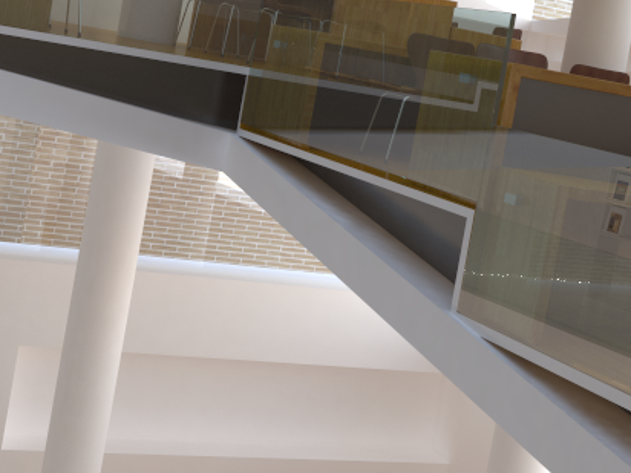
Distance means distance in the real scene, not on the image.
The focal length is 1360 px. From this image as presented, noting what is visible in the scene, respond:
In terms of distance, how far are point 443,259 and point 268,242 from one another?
6.96 m

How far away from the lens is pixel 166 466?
41.8 ft

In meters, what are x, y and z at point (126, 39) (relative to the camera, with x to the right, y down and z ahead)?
(-1.01, -1.06, 7.36)

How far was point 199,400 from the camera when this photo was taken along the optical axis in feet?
43.3

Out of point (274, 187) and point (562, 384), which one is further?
point (274, 187)

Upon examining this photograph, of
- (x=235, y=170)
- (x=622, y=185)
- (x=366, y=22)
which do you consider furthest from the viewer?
(x=235, y=170)

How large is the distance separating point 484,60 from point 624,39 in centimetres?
358

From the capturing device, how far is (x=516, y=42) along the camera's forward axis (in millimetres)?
8375

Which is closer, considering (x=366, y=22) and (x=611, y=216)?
(x=611, y=216)

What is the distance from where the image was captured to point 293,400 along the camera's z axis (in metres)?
13.5

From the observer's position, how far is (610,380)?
4552 mm

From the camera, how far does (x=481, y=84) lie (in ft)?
17.9

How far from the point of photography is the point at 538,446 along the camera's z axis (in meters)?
4.82

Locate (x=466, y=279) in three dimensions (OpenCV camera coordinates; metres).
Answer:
(0.60, 0.17, 5.41)

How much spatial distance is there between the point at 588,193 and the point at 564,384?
73 centimetres

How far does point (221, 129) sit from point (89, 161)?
4.66m

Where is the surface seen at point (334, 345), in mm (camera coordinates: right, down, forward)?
(192, 1026, 13091)

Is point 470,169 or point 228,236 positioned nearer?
point 470,169

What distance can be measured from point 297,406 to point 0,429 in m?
2.86

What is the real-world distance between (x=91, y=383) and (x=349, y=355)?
3411 mm

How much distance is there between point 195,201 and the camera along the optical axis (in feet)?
41.3

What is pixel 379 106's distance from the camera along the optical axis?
6211mm

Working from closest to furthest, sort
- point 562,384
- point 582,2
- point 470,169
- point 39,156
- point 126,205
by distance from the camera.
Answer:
1. point 562,384
2. point 470,169
3. point 582,2
4. point 126,205
5. point 39,156
